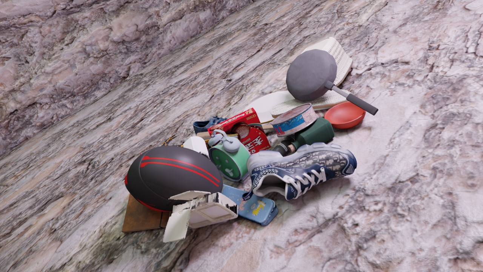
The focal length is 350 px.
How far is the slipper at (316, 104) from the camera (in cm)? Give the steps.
Edge pixels: (271, 113), (342, 96)
Actual size across the view ≈ 24.1 cm
Size in pixels = sqrt((342 - 271)^2 + (113 - 96)^2) = 73 px
Depth = focal length * actual size / size in pixels = 350 * 24.1 / 73 = 115.5 cm
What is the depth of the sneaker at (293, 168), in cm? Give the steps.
Edge pixels: (251, 179), (356, 163)
Actual size across the view ≈ 25.2 cm
Size in pixels = sqrt((356 - 251)^2 + (179 - 163)^2) = 106 px
Depth = focal length * actual size / size in pixels = 350 * 25.2 / 106 = 83.2 cm
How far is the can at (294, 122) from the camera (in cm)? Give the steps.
Edge pixels: (274, 130), (314, 110)
Actual size across the view ≈ 12.9 cm
Size in pixels = sqrt((314 - 274)^2 + (130 - 110)^2) = 45 px
Depth = focal length * actual size / size in pixels = 350 * 12.9 / 45 = 100.3 cm
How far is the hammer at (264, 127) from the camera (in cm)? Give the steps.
Edge pixels: (196, 136), (272, 127)
Actual size across the view ≈ 25.5 cm
Size in pixels = sqrt((272 - 196)^2 + (136 - 127)^2) = 77 px
Depth = focal length * actual size / size in pixels = 350 * 25.5 / 77 = 115.9 cm
